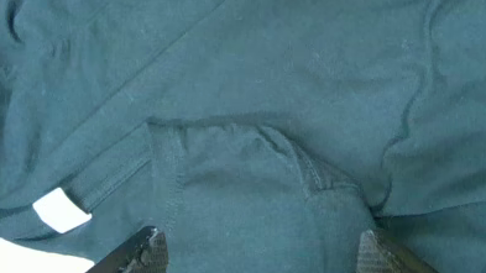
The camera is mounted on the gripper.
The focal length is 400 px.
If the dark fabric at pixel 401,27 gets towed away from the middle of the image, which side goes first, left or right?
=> right
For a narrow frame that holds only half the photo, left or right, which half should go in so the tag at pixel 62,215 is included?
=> left
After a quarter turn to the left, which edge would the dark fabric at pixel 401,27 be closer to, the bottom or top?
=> top
